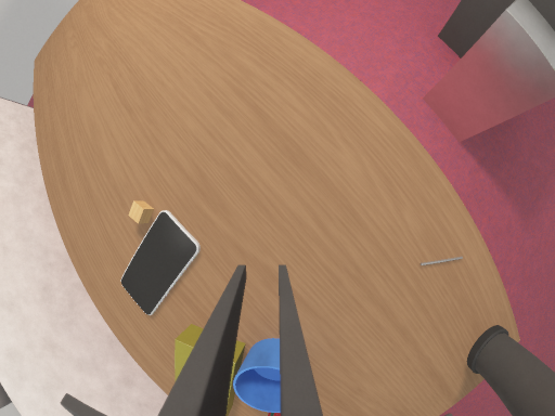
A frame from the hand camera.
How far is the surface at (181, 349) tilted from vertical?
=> 89°.
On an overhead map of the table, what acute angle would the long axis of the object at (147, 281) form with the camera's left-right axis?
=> 49°.
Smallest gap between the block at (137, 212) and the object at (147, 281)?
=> 1.0 cm.
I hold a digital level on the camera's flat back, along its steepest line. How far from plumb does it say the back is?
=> 82°.
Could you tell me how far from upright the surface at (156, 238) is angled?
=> 90°.
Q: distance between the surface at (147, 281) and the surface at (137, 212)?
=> 10.1 cm.
